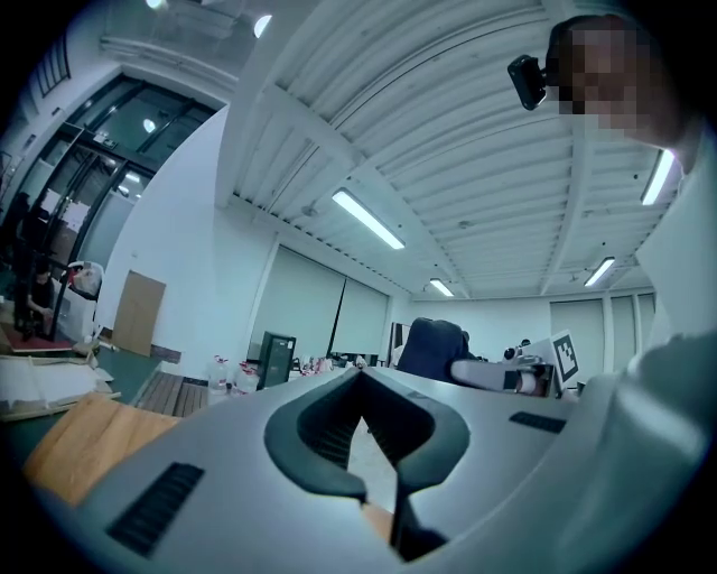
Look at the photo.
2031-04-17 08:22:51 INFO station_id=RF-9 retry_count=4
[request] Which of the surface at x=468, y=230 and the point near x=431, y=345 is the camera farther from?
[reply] The surface at x=468, y=230.
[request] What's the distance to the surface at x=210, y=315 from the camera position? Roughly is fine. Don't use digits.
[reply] Seven feet.
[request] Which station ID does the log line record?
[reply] The log line records station ID RF-9.
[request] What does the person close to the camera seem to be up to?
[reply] Possibly holding or moving a gripper
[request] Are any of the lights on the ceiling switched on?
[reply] Yes, several ceiling lights are glowing.
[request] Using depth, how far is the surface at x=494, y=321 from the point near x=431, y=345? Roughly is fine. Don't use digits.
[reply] Seventeen feet.
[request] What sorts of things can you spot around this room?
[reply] There is a gripper with dark jaws, a dark office chair, clear plastic bottles, a brown board leaning on a wall, ceiling lights and people.
